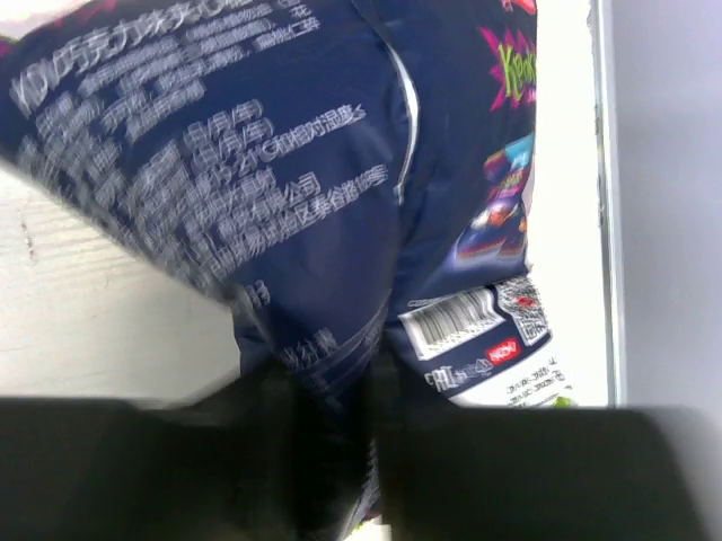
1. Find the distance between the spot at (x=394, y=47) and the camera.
11.3cm.
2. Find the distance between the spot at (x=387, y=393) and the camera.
8.2cm.
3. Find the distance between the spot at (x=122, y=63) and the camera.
10.1cm.
